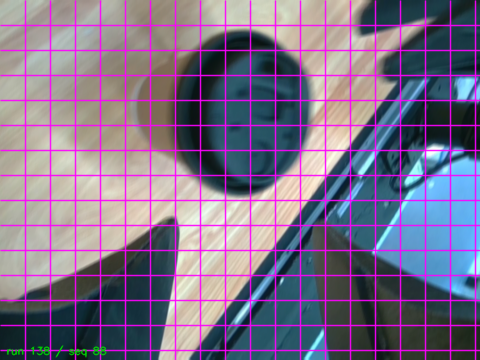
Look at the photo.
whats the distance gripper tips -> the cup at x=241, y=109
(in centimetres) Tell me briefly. Measured at the fingertips, my distance to the cup at x=241, y=109 is 6.2 cm.
